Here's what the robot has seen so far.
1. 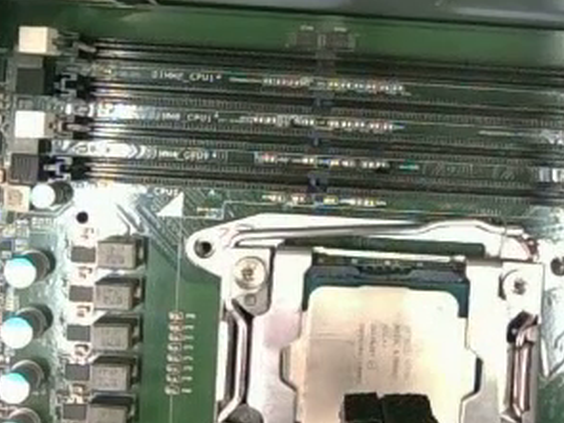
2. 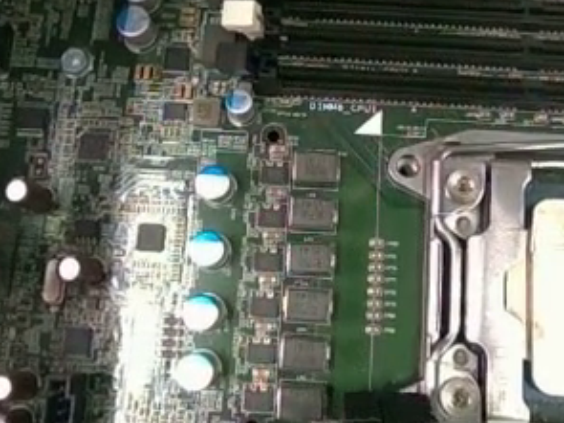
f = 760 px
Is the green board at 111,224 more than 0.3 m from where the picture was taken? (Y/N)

N

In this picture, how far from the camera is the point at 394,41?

about 0.180 m

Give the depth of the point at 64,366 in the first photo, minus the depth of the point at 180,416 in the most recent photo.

0.030 m

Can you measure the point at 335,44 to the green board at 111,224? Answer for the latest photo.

about 0.068 m

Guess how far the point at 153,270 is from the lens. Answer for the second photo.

about 0.179 m

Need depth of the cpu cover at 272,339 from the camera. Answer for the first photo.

about 0.197 m

